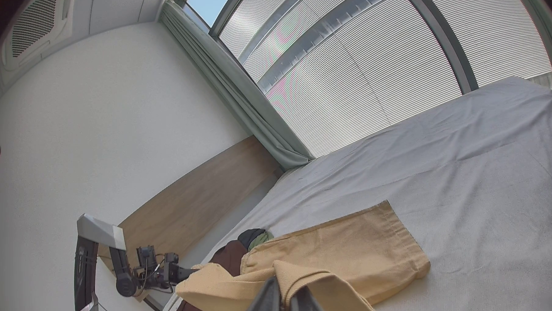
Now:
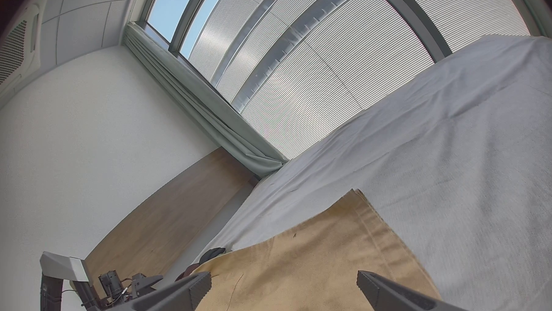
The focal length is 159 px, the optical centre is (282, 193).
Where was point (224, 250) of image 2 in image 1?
[264, 231]
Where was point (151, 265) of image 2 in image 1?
[182, 237]
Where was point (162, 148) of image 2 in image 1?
[198, 130]
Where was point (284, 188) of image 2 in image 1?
[317, 185]
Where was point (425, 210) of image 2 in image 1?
[426, 220]
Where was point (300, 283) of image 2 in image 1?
[347, 255]
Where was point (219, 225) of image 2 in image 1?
[245, 208]
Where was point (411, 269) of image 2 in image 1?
[416, 250]
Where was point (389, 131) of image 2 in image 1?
[412, 157]
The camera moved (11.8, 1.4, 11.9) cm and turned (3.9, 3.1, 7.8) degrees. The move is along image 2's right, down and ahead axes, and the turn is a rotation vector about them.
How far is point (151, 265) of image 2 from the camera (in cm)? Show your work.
Match in image 1: (182, 237)
Lens distortion: too large to triangulate
Depth: about 67.4 cm
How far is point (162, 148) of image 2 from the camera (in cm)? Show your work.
Match in image 1: (198, 130)
Lens distortion: too large to triangulate
Depth: about 100.1 cm
